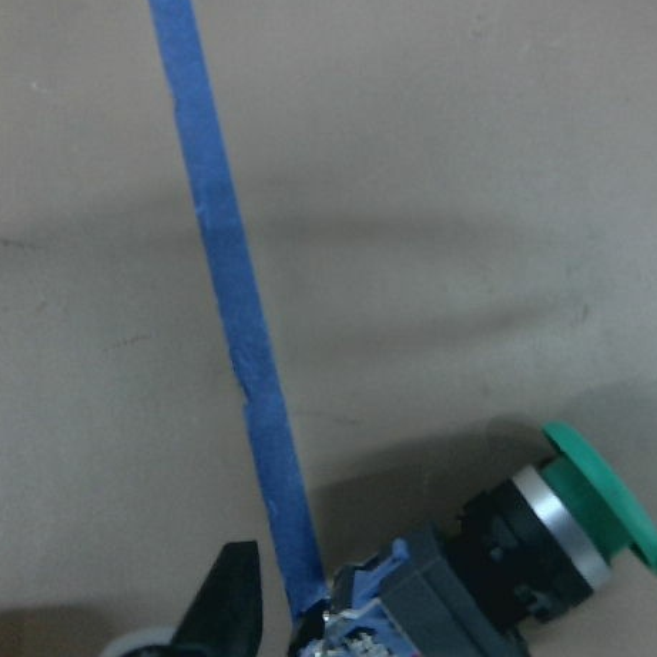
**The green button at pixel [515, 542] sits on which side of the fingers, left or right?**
Right.

